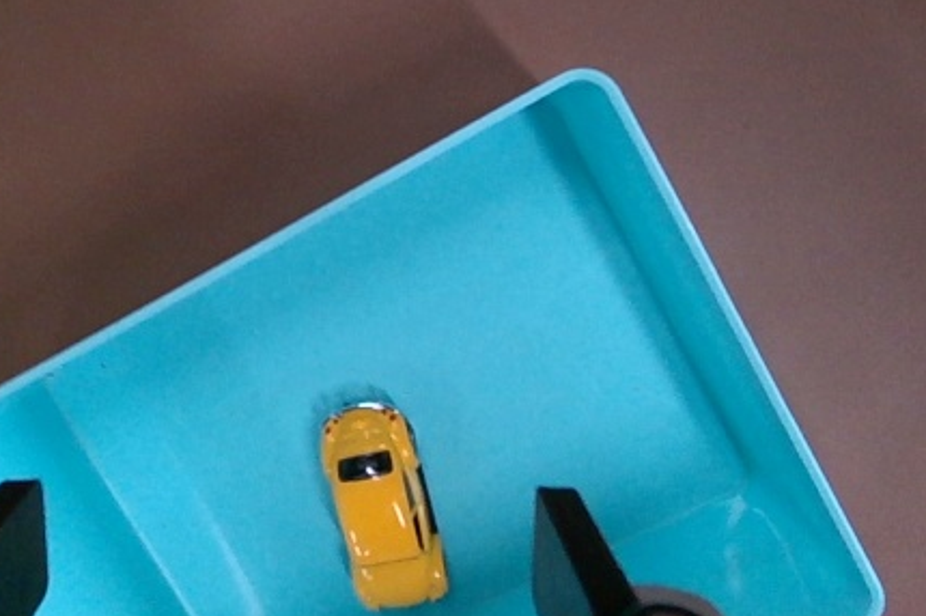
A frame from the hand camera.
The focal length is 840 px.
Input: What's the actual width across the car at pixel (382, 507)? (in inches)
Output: Approximately 2 inches.
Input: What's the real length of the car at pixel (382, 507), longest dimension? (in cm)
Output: Approximately 10 centimetres.
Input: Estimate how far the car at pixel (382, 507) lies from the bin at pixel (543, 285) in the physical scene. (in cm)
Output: Approximately 13 centimetres.
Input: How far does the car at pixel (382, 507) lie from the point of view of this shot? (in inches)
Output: Approximately 16 inches.
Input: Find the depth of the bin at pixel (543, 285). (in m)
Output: Approximately 0.41 metres.
